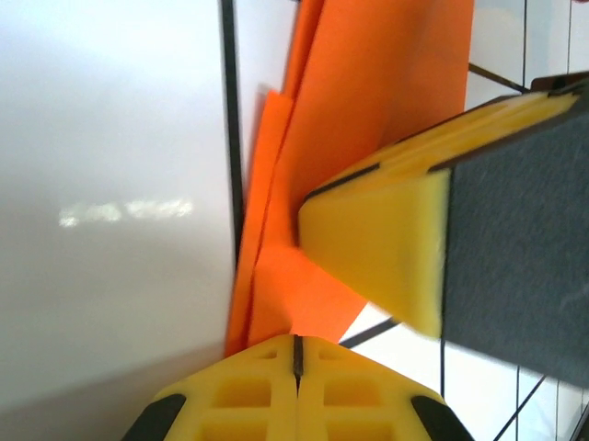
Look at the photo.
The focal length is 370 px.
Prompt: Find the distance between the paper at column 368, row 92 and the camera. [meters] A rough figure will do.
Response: roughly 0.11 m

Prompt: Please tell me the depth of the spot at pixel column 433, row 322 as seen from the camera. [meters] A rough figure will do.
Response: roughly 0.07 m

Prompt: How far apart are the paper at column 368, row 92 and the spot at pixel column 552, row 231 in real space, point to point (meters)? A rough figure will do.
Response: roughly 0.07 m

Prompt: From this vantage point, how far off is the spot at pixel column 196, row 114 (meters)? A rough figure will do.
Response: roughly 0.08 m

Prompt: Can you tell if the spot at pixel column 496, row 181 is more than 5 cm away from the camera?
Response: yes

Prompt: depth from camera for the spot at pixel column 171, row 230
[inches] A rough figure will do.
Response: roughly 3 in

